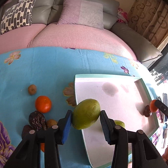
Say the depth of the brown nut-like ball at pixel 32,89. Answer in cm. Answer: 16 cm
I'd like to know the width of the big green oval mango at pixel 86,113. Answer in cm. Answer: 4 cm
Longest side of the big green oval mango at pixel 86,113 — how long in cm? Answer: 5 cm
Kindly provide the distance between the big green oval mango at pixel 86,113 and the brown nut-like ball at pixel 32,89. Answer in cm. Answer: 15 cm
